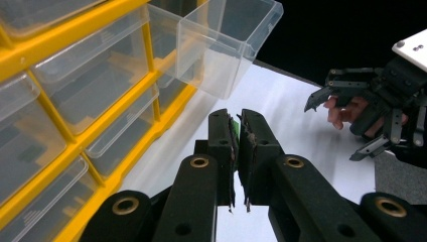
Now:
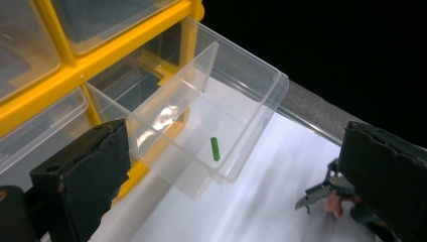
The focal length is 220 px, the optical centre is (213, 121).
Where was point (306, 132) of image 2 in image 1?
[304, 82]
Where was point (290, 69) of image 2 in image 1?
[282, 58]
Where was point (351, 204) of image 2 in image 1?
[351, 129]
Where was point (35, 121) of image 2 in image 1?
[124, 20]
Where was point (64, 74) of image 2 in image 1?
out of view
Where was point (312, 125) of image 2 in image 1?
hidden
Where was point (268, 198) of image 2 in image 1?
[280, 129]
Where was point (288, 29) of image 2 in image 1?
hidden
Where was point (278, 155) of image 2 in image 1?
[283, 100]
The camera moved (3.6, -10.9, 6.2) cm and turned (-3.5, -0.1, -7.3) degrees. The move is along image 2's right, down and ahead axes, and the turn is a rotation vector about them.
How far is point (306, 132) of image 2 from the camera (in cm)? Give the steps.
Match in image 1: (304, 82)
Lens distortion: small
Corrected for the turn = (304, 82) rotated by (3.5, 0.1, 7.3) degrees = (311, 80)
Disparity in y = 80 - 132 = -52 px
Pixels from centre = 80 - 121 = -41 px
Depth = (focal length × move down - pixels from centre × move ahead) / disparity = (220 × (-10.9) - (-41) × 6.2) / (-52) = (-2398 - (-254.2)) / (-52) = -2143.8 / (-52) = 41.2 cm
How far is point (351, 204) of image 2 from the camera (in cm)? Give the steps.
Match in image 1: (351, 129)
Lens distortion: small
Corrected for the turn = (351, 129) rotated by (3.5, 0.1, 7.3) degrees = (350, 133)
Disparity in y = 133 - 204 = -71 px
Pixels from centre = 133 - 121 = 12 px
Depth = (focal length × move down - pixels from centre × move ahead) / disparity = (220 × (-10.9) - 12 × 6.2) / (-71) = (-2398 - 74.4) / (-71) = -2472.4 / (-71) = 34.8 cm
